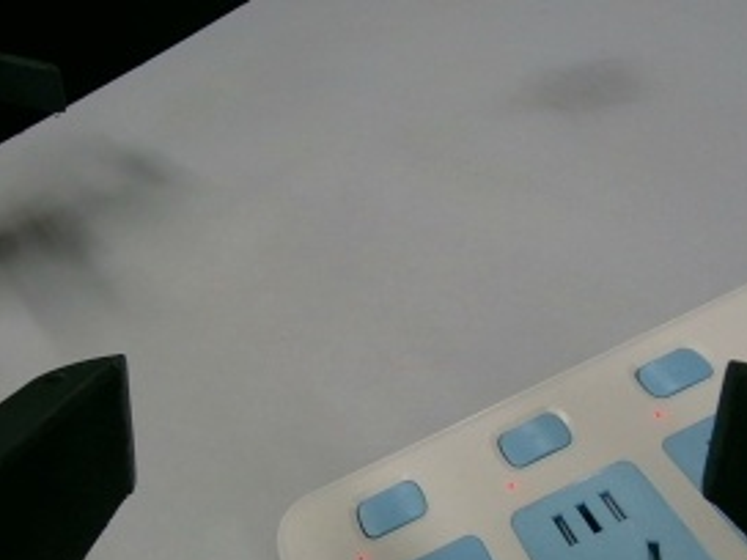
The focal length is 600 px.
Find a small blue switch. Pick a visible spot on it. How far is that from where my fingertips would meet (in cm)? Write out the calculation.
Where the fingertips would meet: at (403, 363), depth ≈ 11.2 cm
Small blue switch: at (391, 509), depth ≈ 15.7 cm
Ahead = object depth - fingertip depth = 15.7 - 11.2 = 4.5 cm
Right of the fingertips ≈ 0.0 cm
Down from the fingertips ≈ 4.1 cm
Straight-line distance = sqrt(ahead^2 + right^2 + down^2) = sqrt(4.5^2 + 0.0^2 + 4.1^2) = 6.1 cm
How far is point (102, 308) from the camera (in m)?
0.312
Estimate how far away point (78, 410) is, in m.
0.076
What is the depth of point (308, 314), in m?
0.260
